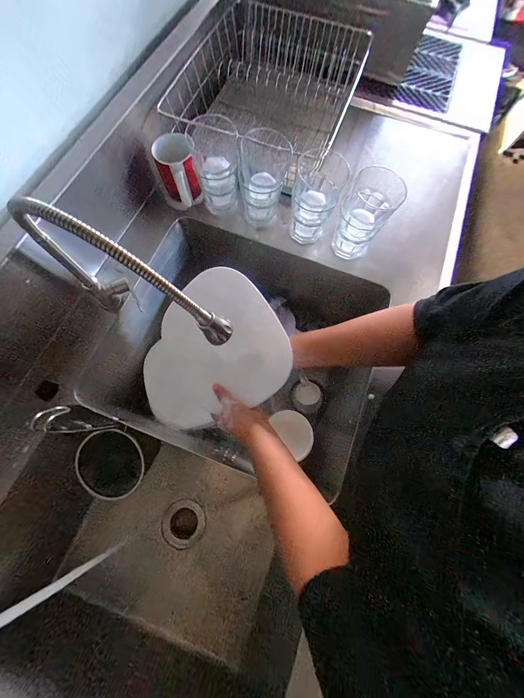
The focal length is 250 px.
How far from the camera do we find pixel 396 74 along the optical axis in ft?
2.312

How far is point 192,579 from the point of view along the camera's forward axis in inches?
24.86

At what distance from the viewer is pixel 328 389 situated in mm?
674

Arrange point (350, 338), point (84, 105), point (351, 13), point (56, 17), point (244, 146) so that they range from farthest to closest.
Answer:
point (84, 105) > point (56, 17) > point (351, 13) > point (244, 146) > point (350, 338)

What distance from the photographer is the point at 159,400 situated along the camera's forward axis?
615 mm

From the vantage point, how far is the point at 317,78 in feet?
2.288

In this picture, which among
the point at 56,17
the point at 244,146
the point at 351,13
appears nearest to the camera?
the point at 244,146

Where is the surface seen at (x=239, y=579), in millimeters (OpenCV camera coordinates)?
(-57, 586, 634)

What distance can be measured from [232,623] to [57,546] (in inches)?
17.31

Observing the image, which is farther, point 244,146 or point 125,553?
point 125,553

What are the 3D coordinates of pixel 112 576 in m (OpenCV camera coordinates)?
(-0.356, 0.544, 0.597)

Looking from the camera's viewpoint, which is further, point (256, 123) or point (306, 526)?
point (256, 123)

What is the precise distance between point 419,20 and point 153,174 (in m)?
0.716

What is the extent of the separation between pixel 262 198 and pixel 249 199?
3.0 centimetres

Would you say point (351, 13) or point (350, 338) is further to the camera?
point (351, 13)

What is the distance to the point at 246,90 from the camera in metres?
0.613

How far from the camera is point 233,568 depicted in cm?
64.5

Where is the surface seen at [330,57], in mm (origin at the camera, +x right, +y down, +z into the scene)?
(174, -737, 632)

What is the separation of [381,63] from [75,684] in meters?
1.554

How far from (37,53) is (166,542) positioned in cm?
138.8

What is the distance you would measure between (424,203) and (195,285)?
2.558ft

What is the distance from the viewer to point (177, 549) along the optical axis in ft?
2.137

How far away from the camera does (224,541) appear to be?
2.193 feet
